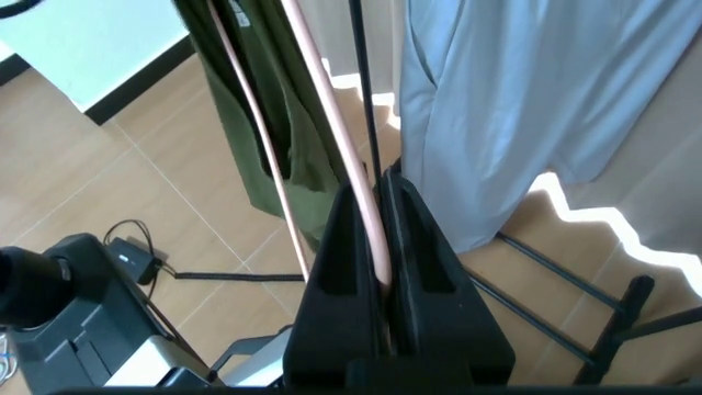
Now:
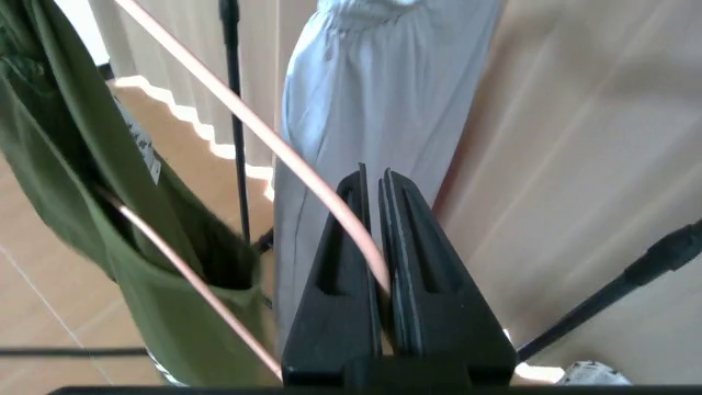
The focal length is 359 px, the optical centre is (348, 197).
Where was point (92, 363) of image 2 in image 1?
[263, 286]
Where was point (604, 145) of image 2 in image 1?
out of view
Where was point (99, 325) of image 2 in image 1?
[262, 255]
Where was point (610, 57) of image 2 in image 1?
out of view
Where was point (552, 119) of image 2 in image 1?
out of view
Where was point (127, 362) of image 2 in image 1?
[289, 286]
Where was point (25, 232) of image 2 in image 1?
[194, 179]
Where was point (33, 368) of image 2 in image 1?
[223, 288]
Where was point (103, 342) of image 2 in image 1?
[268, 270]
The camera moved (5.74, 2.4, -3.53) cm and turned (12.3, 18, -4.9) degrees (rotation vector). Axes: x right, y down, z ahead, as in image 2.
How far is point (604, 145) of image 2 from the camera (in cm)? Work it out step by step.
Match in image 1: out of view, so can't triangulate
Depth ≈ 57.1 cm
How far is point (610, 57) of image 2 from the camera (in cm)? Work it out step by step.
Match in image 1: out of view, so can't triangulate
Depth ≈ 48.7 cm
